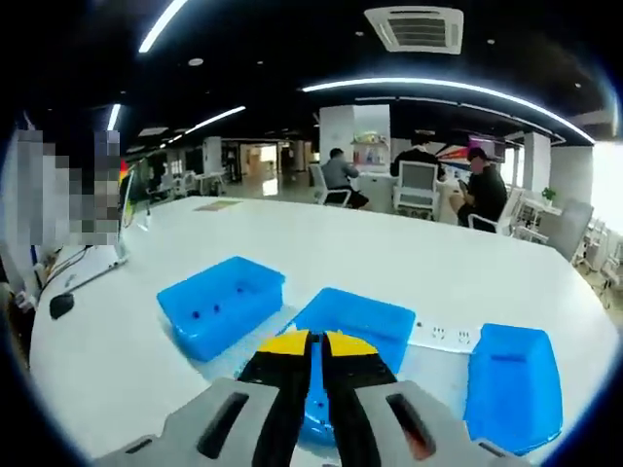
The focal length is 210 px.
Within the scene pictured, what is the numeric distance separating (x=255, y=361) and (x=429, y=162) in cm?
240.1

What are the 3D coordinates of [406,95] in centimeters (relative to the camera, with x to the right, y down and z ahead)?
(199.0, -307.7, 344.7)

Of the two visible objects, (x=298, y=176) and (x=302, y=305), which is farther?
(x=298, y=176)

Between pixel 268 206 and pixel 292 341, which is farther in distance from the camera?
pixel 268 206

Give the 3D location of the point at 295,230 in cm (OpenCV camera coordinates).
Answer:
(-6.4, -1.6, 64.1)

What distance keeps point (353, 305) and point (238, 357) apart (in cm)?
16.0

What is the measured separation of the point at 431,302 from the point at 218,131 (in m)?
5.158

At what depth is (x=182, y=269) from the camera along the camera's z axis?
0.405 metres

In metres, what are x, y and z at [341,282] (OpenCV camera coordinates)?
(0.046, 0.087, 0.369)

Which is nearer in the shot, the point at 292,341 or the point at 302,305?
the point at 292,341

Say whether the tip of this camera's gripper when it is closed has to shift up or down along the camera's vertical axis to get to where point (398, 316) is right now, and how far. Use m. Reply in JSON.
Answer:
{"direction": "down", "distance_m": 0.040}

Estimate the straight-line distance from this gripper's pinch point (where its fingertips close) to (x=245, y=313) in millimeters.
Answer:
157

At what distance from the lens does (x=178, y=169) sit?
4103 mm

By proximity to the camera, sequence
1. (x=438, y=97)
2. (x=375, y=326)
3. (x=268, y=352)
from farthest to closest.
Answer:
(x=438, y=97) → (x=375, y=326) → (x=268, y=352)

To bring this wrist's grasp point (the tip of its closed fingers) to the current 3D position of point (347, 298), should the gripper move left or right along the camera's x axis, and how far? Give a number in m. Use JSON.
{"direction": "right", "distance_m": 0.028}

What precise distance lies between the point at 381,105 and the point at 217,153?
3718 millimetres

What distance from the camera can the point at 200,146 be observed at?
4.055 meters

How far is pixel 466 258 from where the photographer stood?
1.401ft

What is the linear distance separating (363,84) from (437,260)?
4.213 m

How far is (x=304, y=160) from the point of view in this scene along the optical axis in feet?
14.298

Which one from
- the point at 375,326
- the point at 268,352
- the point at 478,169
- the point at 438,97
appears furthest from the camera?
the point at 438,97

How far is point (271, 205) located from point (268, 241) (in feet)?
1.510

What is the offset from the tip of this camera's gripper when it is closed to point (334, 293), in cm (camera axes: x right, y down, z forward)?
(1.2, 1.9, 12.7)

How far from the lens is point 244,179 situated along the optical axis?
4.446 metres

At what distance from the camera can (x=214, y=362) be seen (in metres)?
0.195

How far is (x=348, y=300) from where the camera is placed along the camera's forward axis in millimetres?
246

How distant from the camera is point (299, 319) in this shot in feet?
0.707
